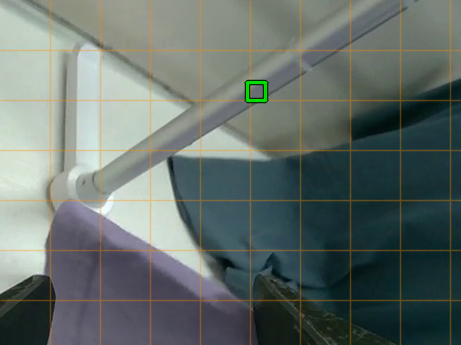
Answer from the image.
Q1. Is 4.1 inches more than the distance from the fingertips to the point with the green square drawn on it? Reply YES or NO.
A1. NO

